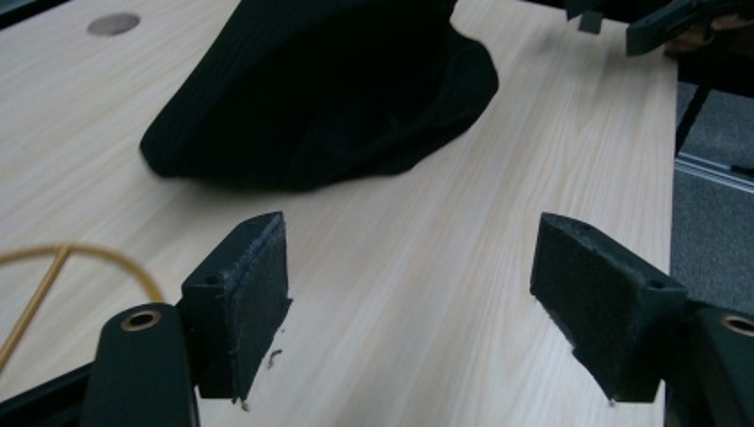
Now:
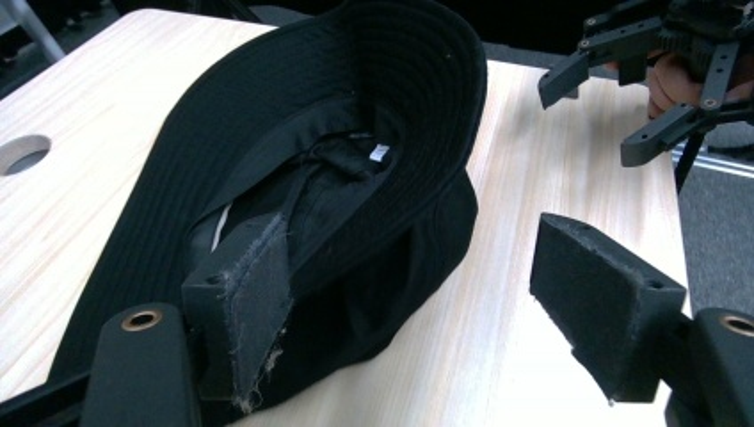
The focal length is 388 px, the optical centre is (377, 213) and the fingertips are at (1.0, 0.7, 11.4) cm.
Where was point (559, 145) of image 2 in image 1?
[577, 64]
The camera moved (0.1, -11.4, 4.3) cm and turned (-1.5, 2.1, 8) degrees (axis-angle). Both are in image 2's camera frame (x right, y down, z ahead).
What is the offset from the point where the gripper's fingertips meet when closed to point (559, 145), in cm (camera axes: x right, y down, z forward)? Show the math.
In image 1: (577, 64)
Lens distortion: small
Without the rotation = (577, 64) rotated by (1.5, -2.1, -8) degrees = (538, 30)
Shift in y = 30 - 145 = -115 px
Pixels from centre = 30 - 213 = -183 px
Depth = (focal length * move down - pixels from centre * move ahead) / shift = (388 * (-11.4) - (-183) * 4.3) / (-115) = (-4423.2 - (-786.9)) / (-115) = -3636.3 / (-115) = 31.6 cm
Right of the camera: about 14.9 cm
Down from the camera: about -5.7 cm
Offset = (right, down, depth) - fingertips = (14.9, -5.7, 31.6) - (1.0, 0.7, 11.4) = (13.9, -6.4, 20.2) cm
Between the fingers? no
